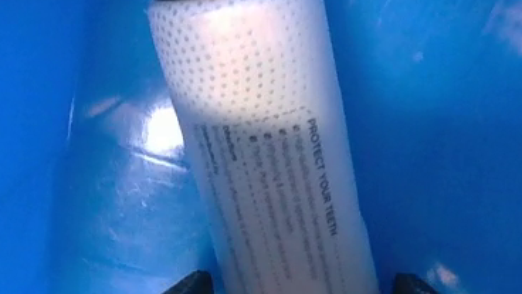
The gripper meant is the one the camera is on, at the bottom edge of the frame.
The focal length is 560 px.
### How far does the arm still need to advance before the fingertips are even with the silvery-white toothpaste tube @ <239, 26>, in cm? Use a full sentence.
Looking down the gripper's axis, the fingertips are behind the silvery-white toothpaste tube @ <239, 26> by 0.6 centimetres.

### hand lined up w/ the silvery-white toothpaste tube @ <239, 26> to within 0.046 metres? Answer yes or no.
no

